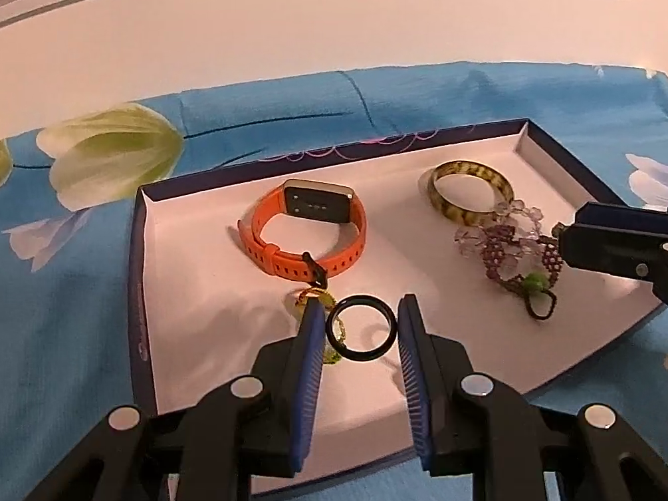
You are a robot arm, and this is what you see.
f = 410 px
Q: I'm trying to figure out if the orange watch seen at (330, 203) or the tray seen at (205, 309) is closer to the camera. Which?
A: That's the tray.
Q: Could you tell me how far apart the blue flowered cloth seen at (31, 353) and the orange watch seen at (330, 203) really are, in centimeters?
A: Just about 20.0 cm.
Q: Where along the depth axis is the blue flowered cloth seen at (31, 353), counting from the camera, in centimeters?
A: Looks like 15.9 cm.
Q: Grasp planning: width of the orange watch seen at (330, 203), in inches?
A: Probably around 2.7 in.
